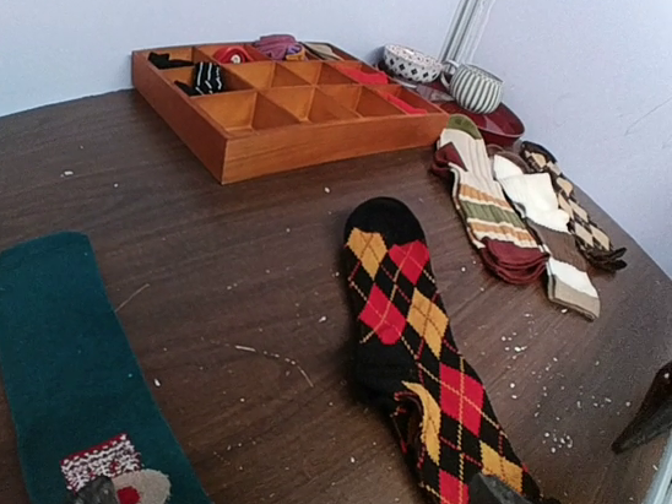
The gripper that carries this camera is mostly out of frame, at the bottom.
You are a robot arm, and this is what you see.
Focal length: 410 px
Input: Move the end effector until it points at the wooden tray located at 286,115 — how far in each direction, sideways and vertical?
Output: 0.011 m left and 0.084 m up
Input: How far must the jaws travel forward to reach the level of the wooden tray located at 286,115?
Output: 0.369 m
Input: does the gripper need to shift left to line up with the dark teal sock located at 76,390
Yes or no?
Output: yes
Input: how much further does the gripper need to advance to be level with the dark teal sock
Output: 0.098 m
